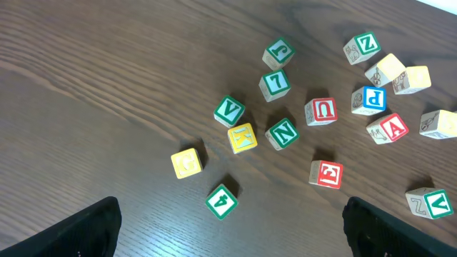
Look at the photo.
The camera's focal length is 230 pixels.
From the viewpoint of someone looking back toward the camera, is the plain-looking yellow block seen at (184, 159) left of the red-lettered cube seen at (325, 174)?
No.
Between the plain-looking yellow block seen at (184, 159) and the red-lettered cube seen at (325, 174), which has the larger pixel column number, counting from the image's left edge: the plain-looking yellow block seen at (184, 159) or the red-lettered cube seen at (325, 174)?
The red-lettered cube.
